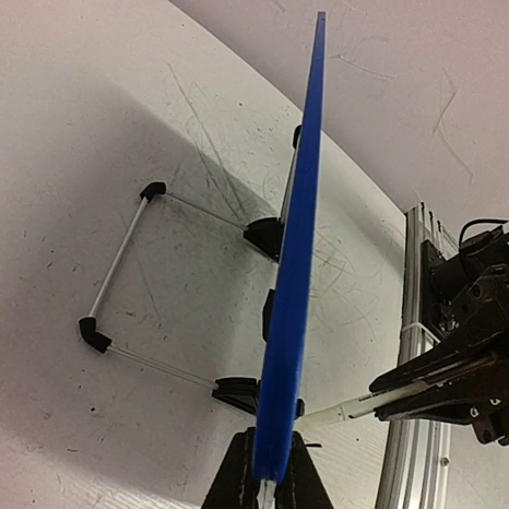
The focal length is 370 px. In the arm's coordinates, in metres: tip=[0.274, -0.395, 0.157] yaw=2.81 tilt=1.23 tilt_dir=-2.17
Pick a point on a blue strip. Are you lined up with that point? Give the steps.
Blue strip: at (283, 352)
Going straight down, the gripper lands at: (119, 470)
Gap right in the picture ≈ -0.028 m, ignoring height (the point only appears right of the landing spot because of the viewpoint)
Gap up in the picture ≈ 0.005 m
Picture right, in the arm's axes = (cos(yaw), sin(yaw)) = (cos(2.81), sin(2.81)) = (-0.946, 0.326)
Picture up, in the arm's axes = (-sin(yaw), cos(yaw)) = (-0.326, -0.946)
Move = gap right × picture right + gap up × picture up = -0.028 × (-0.946, 0.326) + 0.005 × (-0.326, -0.946) = (0.025, -0.014) m
Target = tip + move = (0.274, -0.395) + (0.025, -0.014) = (0.299, -0.409) m
Distance to move = √(0.025² + (-0.014)²) = 0.029 m
Lined up (within 0.02 m)? 0.029 ≥ 0.02, so no
